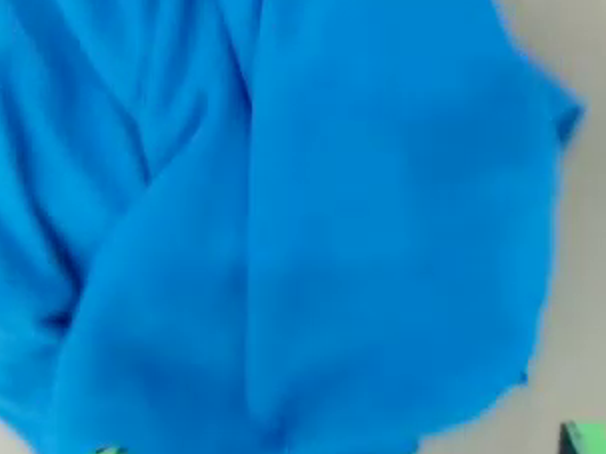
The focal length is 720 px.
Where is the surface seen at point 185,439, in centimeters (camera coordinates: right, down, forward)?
(-3.9, 6.7, 22.5)

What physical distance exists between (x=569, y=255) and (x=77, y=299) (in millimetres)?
158

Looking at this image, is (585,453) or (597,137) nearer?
(585,453)

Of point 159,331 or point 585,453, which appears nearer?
point 585,453

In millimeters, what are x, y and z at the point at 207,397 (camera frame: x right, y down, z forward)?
(-30, 52, 220)

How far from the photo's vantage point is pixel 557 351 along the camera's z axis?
23.9cm

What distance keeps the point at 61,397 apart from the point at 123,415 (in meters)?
0.021

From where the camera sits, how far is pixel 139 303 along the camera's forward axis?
0.207 m

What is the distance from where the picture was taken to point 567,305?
0.235 meters

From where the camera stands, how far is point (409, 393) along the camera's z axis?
202mm

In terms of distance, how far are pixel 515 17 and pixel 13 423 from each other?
8.94 inches

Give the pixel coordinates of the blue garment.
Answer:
(229, 201)

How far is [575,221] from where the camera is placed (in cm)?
22.7

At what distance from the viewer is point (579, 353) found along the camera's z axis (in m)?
0.237

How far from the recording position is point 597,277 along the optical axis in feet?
0.752

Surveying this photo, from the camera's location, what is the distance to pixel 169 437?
22.4 cm

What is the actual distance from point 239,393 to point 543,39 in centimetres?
14.6
